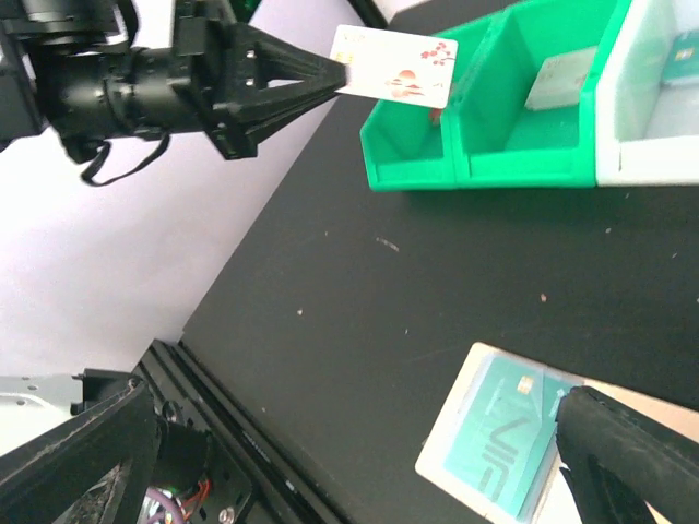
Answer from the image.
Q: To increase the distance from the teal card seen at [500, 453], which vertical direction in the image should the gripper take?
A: Up
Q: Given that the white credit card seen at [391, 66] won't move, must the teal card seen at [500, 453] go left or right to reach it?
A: Left
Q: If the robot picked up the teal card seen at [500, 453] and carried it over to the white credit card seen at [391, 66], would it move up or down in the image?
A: Up
